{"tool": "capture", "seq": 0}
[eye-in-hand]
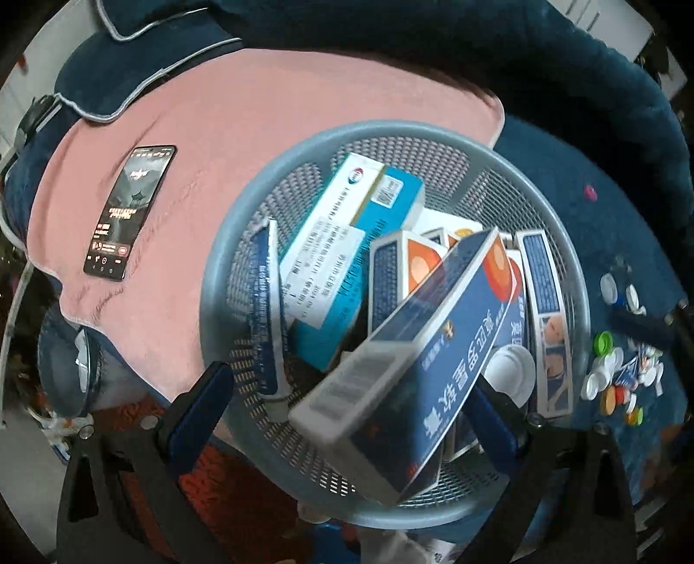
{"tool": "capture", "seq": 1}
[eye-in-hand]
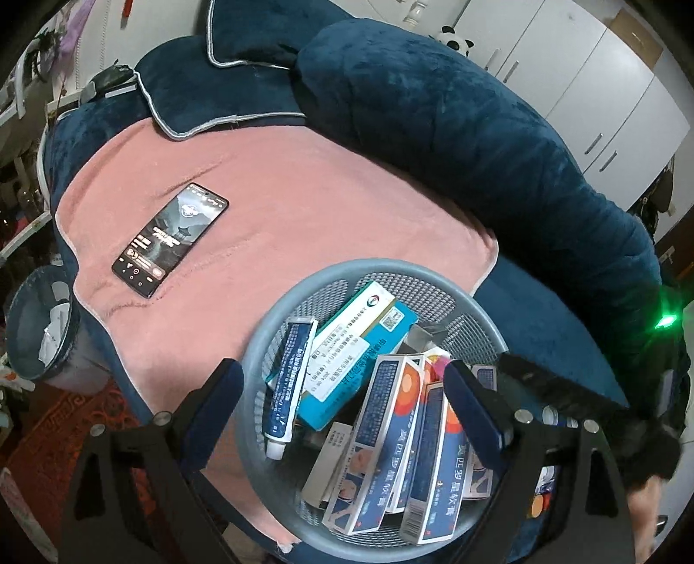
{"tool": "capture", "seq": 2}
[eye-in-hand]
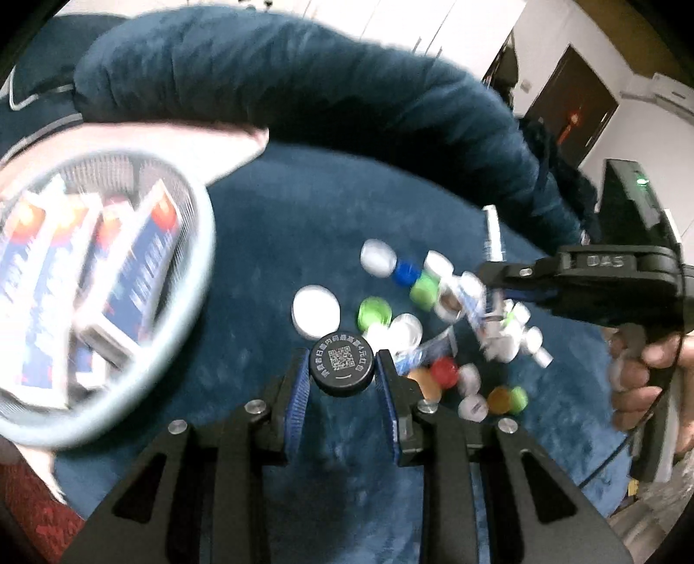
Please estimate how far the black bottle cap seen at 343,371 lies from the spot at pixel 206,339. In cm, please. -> 13.0 cm.
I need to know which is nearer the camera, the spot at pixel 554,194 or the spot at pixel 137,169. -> The spot at pixel 137,169.
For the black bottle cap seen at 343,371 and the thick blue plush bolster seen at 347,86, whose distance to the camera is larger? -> The thick blue plush bolster.
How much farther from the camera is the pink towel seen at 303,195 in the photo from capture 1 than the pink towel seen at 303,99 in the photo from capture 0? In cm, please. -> 9.2 cm.
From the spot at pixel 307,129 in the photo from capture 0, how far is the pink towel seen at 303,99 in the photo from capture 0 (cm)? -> 6.3 cm.
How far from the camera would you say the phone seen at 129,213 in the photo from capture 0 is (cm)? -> 19.5 cm.
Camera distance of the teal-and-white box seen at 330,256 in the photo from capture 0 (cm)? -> 14.4 cm.
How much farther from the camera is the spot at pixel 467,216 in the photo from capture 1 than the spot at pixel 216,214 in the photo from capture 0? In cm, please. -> 31.6 cm.
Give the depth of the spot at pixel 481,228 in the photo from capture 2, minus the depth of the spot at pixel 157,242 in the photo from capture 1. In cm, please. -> 30.8 cm.
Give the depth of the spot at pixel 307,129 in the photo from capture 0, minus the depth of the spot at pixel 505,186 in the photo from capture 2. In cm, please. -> -29.0 cm.
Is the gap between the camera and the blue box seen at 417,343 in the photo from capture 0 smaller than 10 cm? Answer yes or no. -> Yes.
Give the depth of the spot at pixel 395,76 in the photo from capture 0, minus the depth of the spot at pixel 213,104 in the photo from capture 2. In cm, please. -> -5.6 cm.
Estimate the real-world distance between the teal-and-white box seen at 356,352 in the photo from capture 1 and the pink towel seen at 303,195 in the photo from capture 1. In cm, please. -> 25.2 cm.
